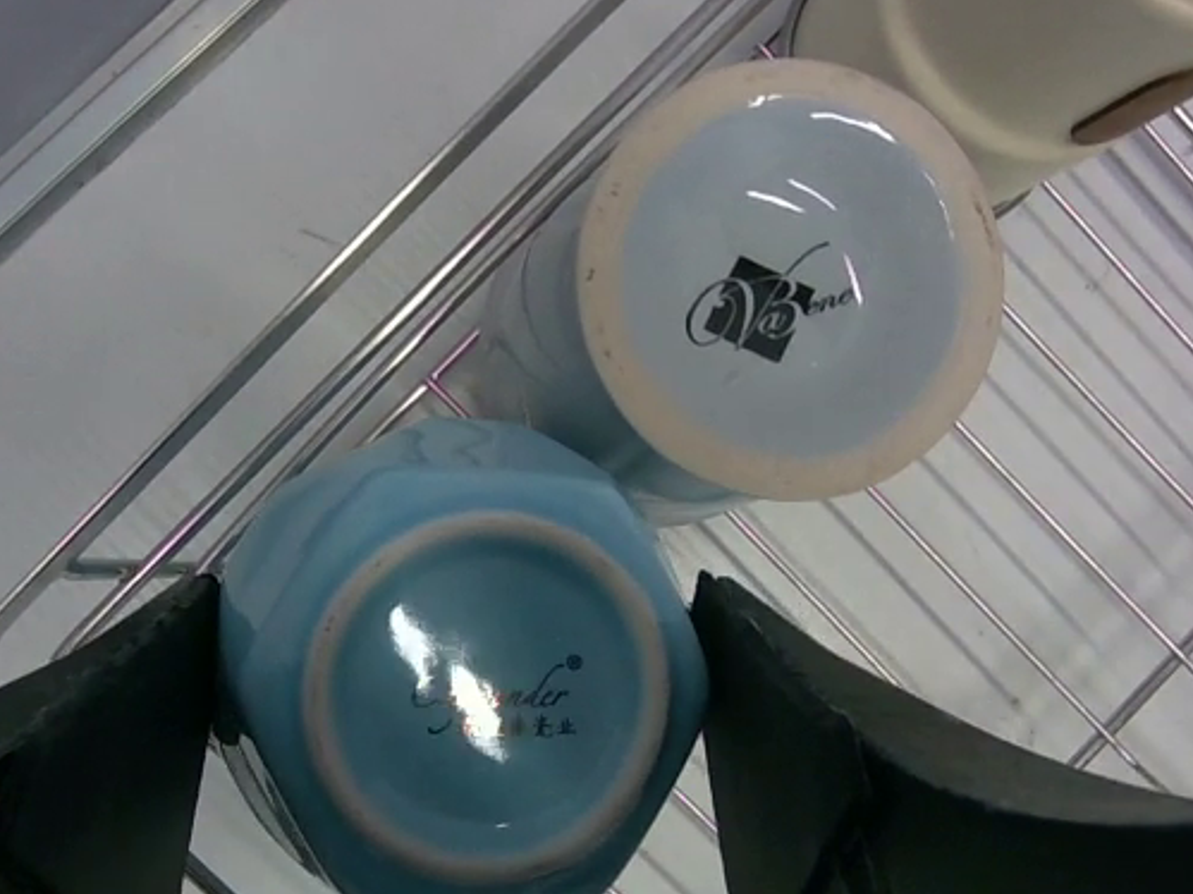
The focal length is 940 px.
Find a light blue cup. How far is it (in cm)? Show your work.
Position in the image: (465, 701)
Endpoints: (223, 666), (704, 666)
Size in the image = 704 - 223 = 481 px
Actual size ≈ 6.6 cm
Distance from the camera = focal length * actual size / size in the image = 940 * 6.6 / 481 = 12.9 cm
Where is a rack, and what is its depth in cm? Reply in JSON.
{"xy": [1050, 582], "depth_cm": 27.1}
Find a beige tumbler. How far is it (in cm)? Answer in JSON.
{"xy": [1045, 32], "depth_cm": 16.3}
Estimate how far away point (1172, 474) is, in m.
0.274
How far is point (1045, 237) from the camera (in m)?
0.269
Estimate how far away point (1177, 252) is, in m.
0.273
